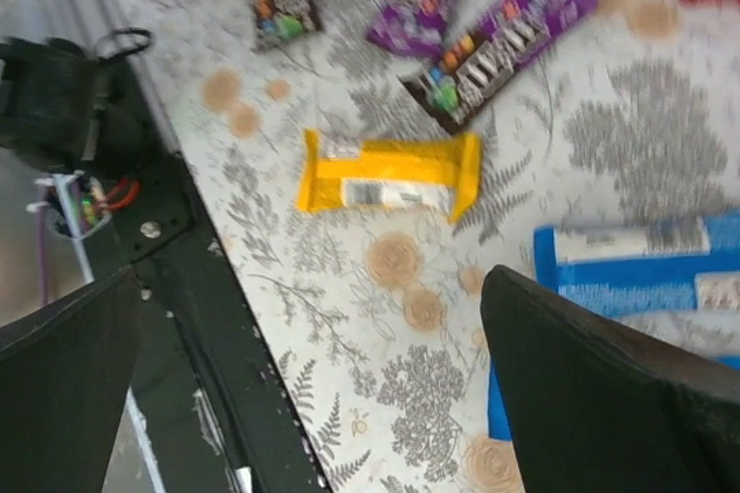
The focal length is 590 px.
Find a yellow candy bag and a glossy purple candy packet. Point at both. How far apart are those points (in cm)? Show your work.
Yellow candy bag: at (362, 173), depth: about 41.9 cm
Glossy purple candy packet: at (544, 4), depth: about 40.6 cm
Offset across the image: about 17.0 cm
Depth offset = 41.9 - 40.6 = 1.3 cm
Distance = sqrt(offset across the image^2 + depth offset^2) = sqrt(17.0^2 + 1.3^2) = 17.0 cm
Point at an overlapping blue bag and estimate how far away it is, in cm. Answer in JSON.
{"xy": [717, 262], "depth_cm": 32.8}
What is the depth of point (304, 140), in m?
0.471
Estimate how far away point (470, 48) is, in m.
0.414
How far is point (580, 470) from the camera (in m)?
0.095
